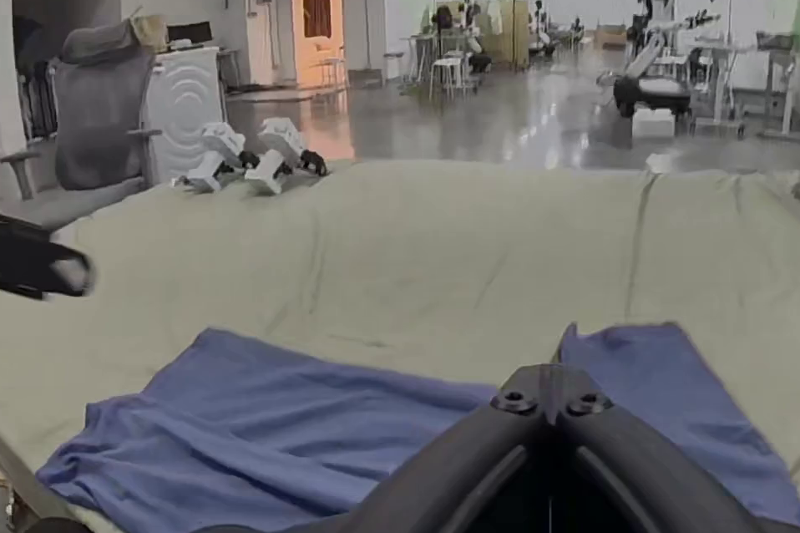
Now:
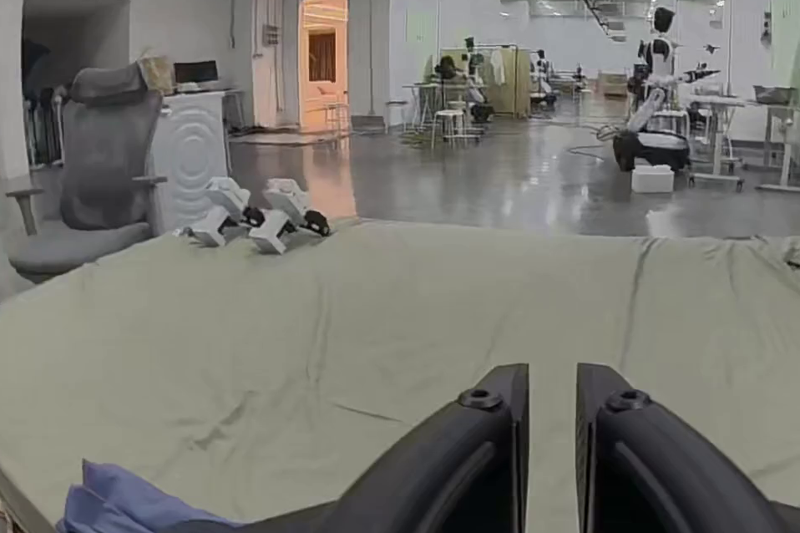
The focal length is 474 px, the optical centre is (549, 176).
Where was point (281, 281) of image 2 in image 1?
[277, 221]
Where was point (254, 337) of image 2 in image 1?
[248, 274]
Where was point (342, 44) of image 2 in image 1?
[337, 0]
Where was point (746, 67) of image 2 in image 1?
[747, 14]
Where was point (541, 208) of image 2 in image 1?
[541, 155]
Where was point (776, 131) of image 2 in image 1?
[777, 79]
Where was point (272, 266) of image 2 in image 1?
[268, 207]
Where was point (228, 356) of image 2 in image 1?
[221, 294]
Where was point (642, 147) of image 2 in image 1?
[643, 93]
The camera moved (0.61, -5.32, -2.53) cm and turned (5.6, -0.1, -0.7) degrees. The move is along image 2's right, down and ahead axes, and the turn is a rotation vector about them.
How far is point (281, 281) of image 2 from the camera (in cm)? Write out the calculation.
Match in image 1: (277, 221)
Lens distortion: too large to triangulate
Depth by eye ≈ 89.6 cm
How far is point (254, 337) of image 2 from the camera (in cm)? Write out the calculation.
Match in image 1: (248, 274)
Lens distortion: too large to triangulate
Depth by eye ≈ 67.2 cm
